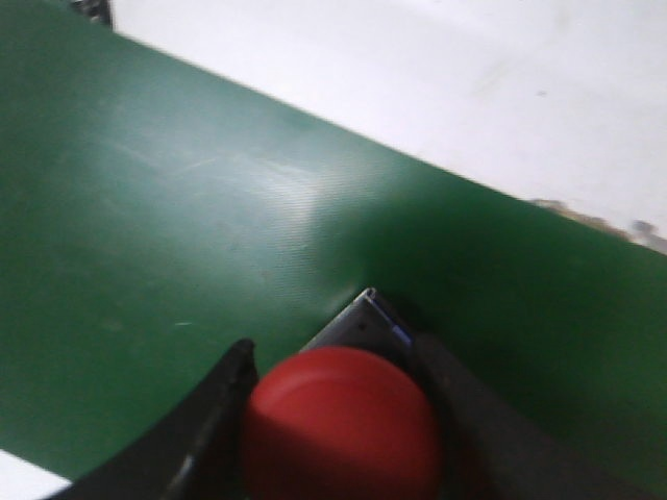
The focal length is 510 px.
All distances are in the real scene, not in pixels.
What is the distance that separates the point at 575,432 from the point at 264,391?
0.421 feet

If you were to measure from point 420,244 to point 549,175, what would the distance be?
3.91 inches

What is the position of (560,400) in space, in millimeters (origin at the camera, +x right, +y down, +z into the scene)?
(75, 53, 169)

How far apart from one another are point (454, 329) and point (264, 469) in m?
0.103

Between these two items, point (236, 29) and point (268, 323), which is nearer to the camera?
point (268, 323)

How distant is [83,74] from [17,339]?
0.308ft

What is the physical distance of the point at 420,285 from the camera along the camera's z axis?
0.170 m

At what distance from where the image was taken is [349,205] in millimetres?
171

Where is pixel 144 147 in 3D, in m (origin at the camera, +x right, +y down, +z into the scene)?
(-0.063, -0.031, 0.175)

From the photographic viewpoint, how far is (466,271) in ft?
0.556

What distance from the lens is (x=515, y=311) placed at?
0.554 feet

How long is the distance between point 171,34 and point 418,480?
0.701ft

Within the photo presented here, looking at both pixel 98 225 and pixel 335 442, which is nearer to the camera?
pixel 335 442

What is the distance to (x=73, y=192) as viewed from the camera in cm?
17.6

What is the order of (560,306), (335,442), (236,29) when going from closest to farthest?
(335,442) < (560,306) < (236,29)

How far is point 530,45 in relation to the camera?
23.6 centimetres

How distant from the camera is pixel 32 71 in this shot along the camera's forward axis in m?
0.176

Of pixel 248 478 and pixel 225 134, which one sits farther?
pixel 225 134

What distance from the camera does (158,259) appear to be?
175mm

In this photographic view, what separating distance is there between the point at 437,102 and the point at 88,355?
0.176m

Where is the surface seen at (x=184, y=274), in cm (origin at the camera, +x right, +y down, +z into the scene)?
(-4.9, 1.2, 17.5)

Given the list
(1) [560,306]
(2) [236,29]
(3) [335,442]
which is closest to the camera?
(3) [335,442]

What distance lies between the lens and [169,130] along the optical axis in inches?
6.84
